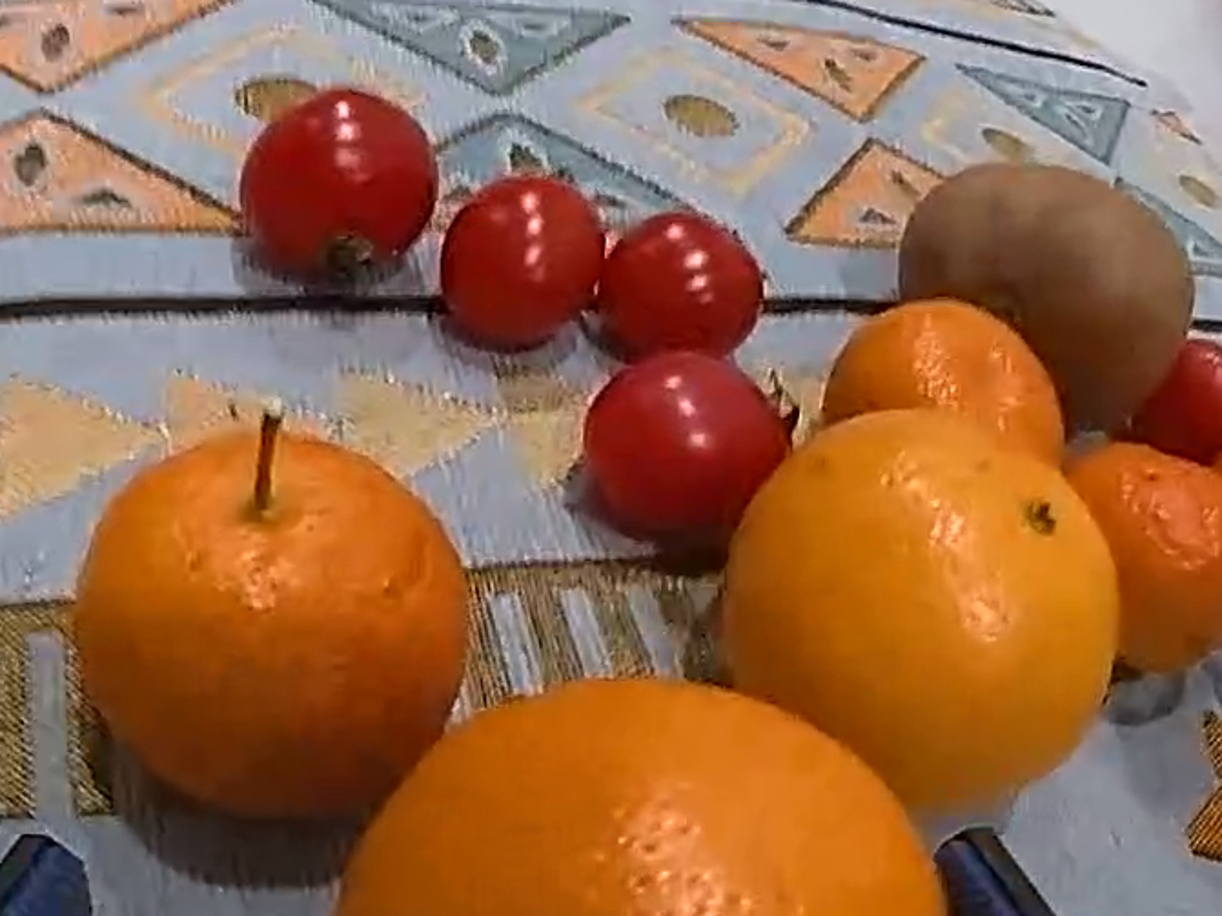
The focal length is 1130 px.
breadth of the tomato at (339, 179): 3cm.
